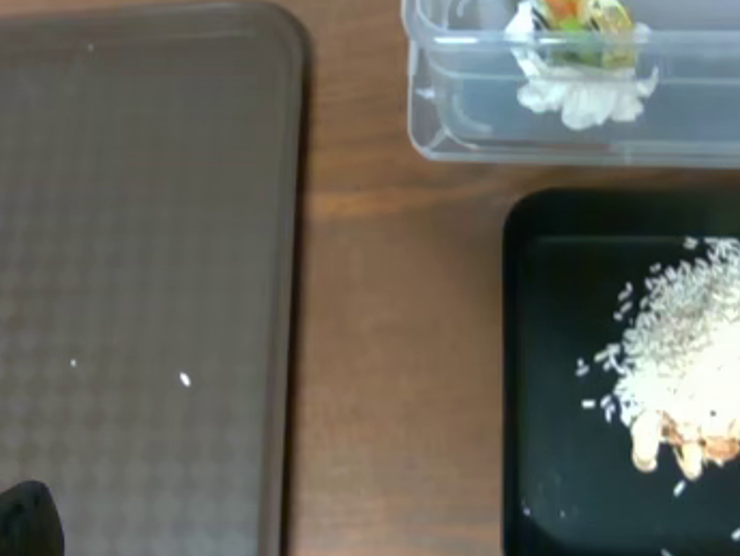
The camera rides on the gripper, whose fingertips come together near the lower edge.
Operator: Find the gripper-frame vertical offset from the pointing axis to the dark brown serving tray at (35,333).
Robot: You'd move 111 mm down.
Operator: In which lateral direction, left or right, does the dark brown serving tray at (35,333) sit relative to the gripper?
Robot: Left, I think.
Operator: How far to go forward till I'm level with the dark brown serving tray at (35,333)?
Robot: 263 mm more.
